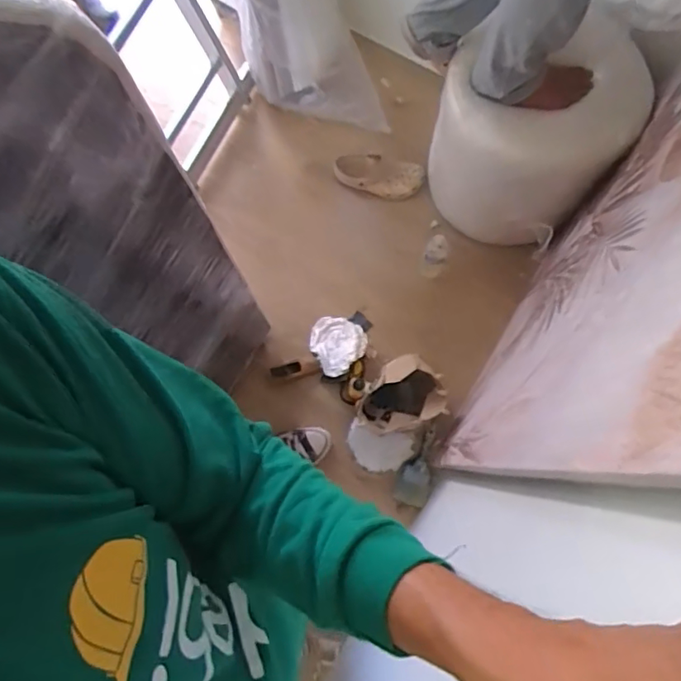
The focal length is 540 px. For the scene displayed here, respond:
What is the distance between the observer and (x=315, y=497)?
1.158ft

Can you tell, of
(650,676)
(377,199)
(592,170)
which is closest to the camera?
(650,676)

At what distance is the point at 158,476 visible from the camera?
299mm

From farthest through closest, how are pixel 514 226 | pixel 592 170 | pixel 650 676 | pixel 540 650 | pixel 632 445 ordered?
1. pixel 514 226
2. pixel 592 170
3. pixel 632 445
4. pixel 540 650
5. pixel 650 676

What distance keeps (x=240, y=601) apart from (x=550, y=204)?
1212mm

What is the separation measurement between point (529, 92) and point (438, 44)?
9.15 inches

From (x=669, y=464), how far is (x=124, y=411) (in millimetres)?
367

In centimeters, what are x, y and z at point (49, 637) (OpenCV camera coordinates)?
(-11.8, 12.0, 21.7)

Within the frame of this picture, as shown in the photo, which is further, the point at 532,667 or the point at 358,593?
the point at 358,593

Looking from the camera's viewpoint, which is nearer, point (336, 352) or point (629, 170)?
point (629, 170)

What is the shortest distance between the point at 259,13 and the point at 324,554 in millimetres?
1499

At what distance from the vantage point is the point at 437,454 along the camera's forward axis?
1.426m

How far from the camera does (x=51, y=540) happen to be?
22.2 cm

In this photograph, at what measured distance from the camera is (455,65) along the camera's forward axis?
4.154 ft

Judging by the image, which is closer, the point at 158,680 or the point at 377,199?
the point at 158,680

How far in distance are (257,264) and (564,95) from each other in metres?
0.896

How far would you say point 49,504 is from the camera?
0.224 meters

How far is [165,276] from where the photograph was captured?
82.8cm

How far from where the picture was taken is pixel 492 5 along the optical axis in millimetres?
1119

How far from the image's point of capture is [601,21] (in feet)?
3.741

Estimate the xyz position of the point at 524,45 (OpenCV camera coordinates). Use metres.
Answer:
(0.347, -0.558, 1.028)

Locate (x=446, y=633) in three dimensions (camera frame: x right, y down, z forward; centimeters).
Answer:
(5.0, 13.8, 25.4)

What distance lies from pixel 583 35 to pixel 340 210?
0.740m
